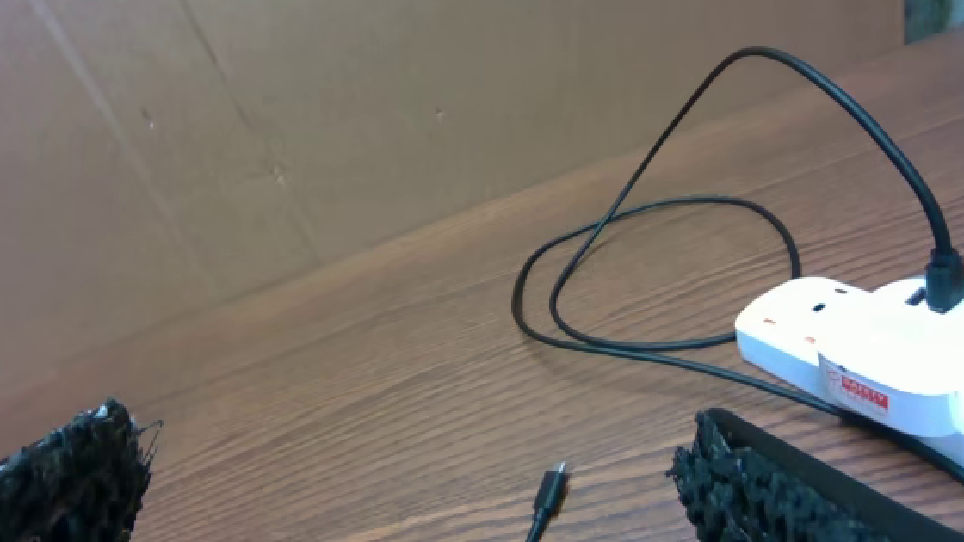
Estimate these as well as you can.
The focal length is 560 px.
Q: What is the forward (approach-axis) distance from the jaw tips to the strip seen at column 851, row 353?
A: 118 millimetres forward.
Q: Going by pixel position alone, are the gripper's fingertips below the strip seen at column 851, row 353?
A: Yes.
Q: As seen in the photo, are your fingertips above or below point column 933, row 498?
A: In the photo, the fingertips are above point column 933, row 498.
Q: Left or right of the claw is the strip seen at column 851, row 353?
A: Right, no doubt.
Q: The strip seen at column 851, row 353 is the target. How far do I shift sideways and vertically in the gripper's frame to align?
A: It's 178 millimetres right and 72 millimetres down in the gripper's frame.
